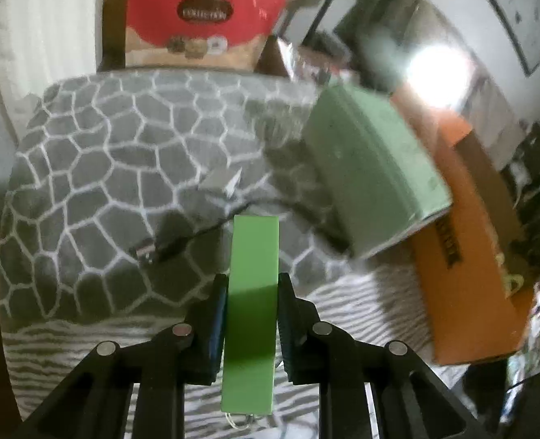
**Distance between the point at (398,177) and the point at (294,340) please
Give it in centimeters.**
I'd say 12.5 cm.

**closer to camera: the point at (426,217) or the point at (294,340)?**
The point at (294,340), by the look of it.

**Compute the norm of the vector from the point at (120,153) to the point at (403,195). Give it in centimeters.**
About 20.2 cm apart.

**From where this photo was taken, how far away is the point at (132,274), in centimeters?**
Somewhere near 13.5 cm.

**From where the camera stands, is the point at (398,177) or the point at (295,282) closer?**
The point at (398,177), it seems.

**Can you estimate how far the point at (132,274) is from the point at (426,217), in centimeters?**
Roughly 19.0 cm in a straight line.

